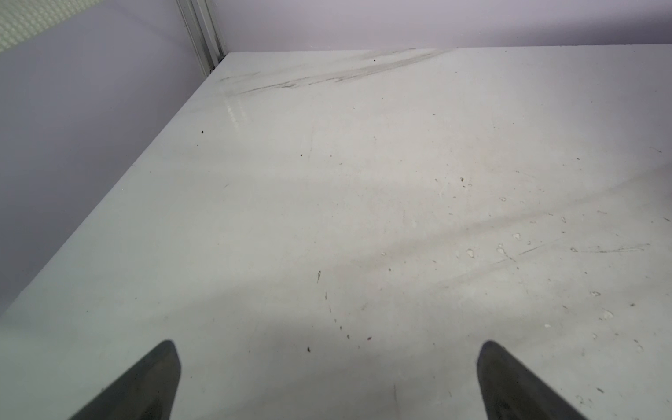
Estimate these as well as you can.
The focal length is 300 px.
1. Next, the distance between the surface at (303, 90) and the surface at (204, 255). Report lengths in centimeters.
21 centimeters
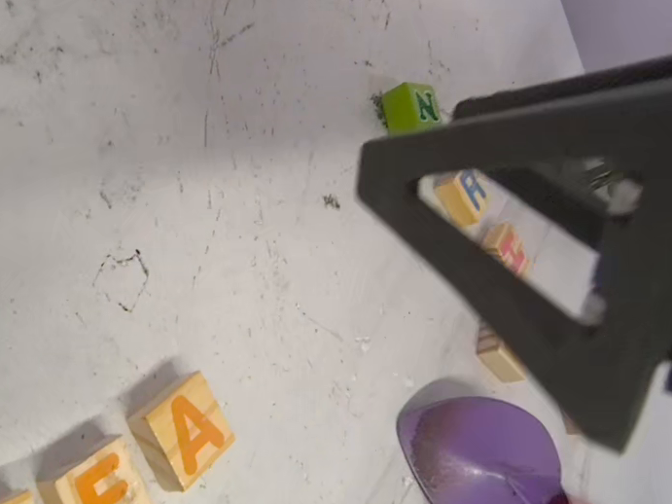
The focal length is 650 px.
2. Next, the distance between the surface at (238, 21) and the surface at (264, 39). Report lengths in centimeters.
2 centimeters
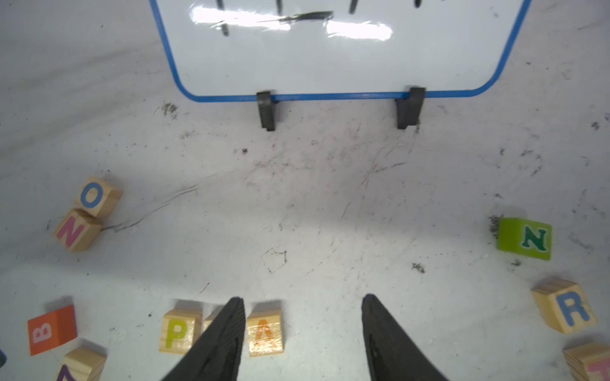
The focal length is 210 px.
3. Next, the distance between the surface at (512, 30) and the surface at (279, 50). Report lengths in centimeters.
20 centimeters
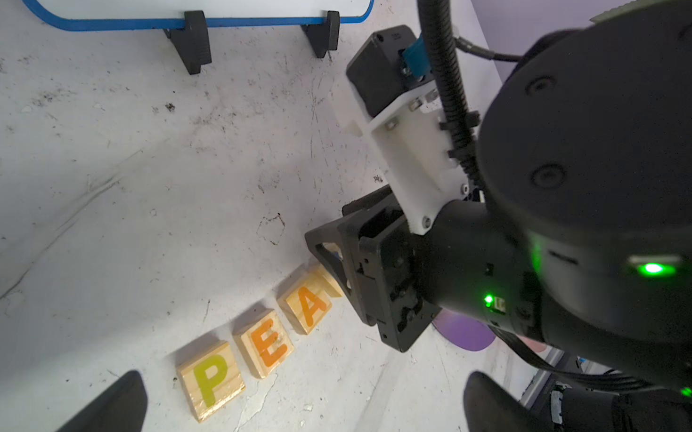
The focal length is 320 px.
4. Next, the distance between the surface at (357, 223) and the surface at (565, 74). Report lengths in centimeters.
11 centimeters
